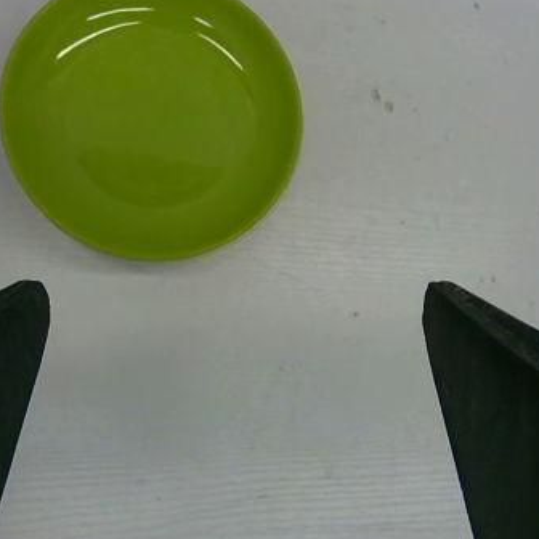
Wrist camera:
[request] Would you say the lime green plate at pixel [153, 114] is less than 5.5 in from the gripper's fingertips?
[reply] No
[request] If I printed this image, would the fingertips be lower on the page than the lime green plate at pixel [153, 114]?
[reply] Yes
